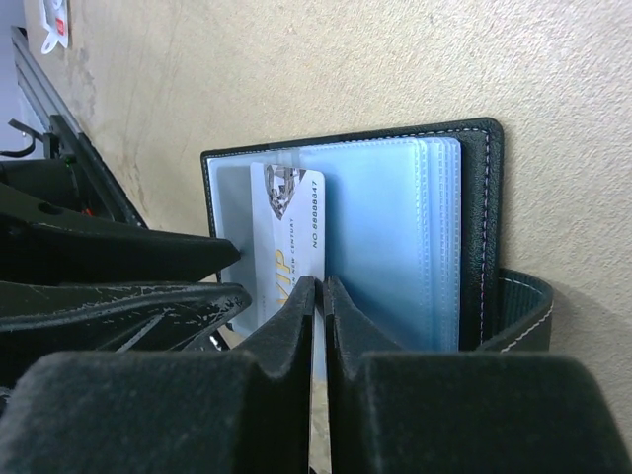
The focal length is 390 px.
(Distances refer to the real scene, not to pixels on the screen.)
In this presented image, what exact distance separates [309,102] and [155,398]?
5.45 inches

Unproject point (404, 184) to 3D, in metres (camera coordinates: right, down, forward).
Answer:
(0.025, -0.018, 0.118)

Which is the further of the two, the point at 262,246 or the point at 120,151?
the point at 120,151

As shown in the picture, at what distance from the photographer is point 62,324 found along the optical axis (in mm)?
131

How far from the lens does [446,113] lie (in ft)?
0.370

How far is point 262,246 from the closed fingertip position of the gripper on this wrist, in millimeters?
42

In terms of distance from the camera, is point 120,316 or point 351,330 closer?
point 351,330

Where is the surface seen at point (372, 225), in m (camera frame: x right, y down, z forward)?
(0.017, -0.006, 0.131)

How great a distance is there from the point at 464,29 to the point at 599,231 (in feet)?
0.208

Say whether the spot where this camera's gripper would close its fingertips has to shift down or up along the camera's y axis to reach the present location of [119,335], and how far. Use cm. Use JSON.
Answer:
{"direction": "down", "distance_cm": 2.0}

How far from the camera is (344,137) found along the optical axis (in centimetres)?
14.1

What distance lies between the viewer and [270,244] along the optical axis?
17.3cm

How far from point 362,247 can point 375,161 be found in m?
0.030

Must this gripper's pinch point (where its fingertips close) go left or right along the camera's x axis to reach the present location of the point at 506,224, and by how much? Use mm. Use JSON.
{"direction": "right", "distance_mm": 52}

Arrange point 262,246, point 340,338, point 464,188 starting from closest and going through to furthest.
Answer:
point 340,338 → point 464,188 → point 262,246

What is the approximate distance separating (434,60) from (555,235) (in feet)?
0.195

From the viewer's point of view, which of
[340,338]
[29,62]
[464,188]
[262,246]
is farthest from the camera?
[29,62]

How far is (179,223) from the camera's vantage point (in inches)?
10.38

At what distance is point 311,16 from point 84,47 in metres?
0.293

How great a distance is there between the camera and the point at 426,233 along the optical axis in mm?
117

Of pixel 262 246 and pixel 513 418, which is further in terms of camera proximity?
pixel 262 246

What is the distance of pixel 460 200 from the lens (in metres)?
0.109

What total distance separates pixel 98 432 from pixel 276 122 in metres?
0.155

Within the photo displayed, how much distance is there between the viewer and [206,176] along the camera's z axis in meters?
0.208

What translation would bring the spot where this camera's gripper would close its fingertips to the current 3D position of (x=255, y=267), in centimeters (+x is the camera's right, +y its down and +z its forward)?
(-3.2, -0.4, 3.9)

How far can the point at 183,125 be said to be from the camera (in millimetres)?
232

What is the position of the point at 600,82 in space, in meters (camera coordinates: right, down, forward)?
(0.062, -0.036, 0.086)
